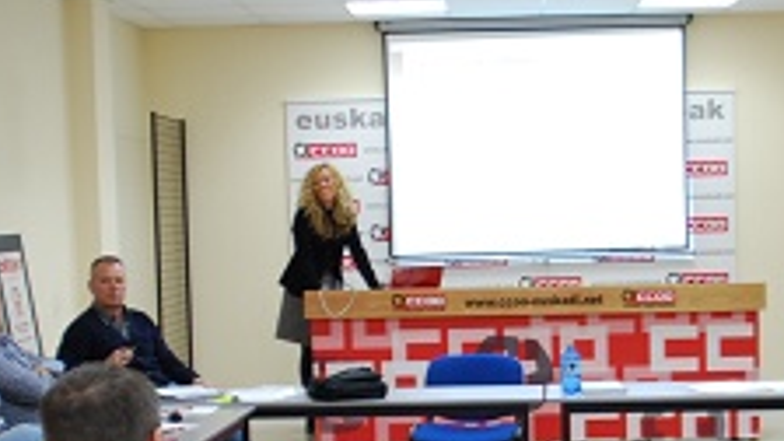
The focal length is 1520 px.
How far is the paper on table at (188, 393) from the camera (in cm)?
659.8
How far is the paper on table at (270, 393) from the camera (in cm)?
671.9
